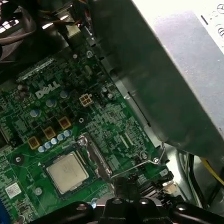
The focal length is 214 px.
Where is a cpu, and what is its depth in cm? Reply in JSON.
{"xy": [68, 172], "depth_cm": 21.1}
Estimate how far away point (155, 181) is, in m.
0.212
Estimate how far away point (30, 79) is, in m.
0.226
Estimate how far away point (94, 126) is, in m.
0.221
